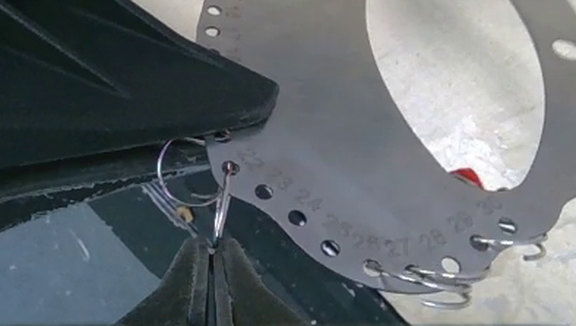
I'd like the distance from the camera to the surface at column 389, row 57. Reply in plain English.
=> Estimated at 34.3 centimetres.
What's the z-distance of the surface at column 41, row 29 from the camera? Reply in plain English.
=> About 14.2 centimetres.
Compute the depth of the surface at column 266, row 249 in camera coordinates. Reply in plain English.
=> 40.5 centimetres or so.
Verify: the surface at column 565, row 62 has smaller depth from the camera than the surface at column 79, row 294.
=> yes
